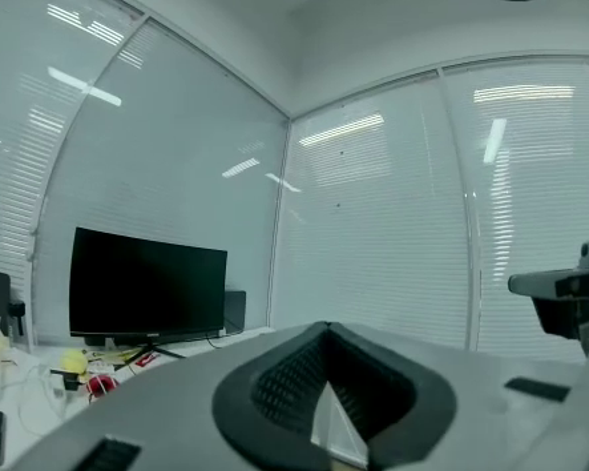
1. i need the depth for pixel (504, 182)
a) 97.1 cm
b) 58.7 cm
b)
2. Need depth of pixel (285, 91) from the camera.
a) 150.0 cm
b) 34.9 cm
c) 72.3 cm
a)
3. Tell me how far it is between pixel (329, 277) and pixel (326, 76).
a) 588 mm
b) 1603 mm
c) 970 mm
b)
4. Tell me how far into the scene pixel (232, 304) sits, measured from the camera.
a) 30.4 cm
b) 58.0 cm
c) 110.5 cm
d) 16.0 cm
c)
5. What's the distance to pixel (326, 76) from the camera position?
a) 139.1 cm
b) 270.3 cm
a)
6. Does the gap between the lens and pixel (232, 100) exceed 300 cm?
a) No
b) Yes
a)
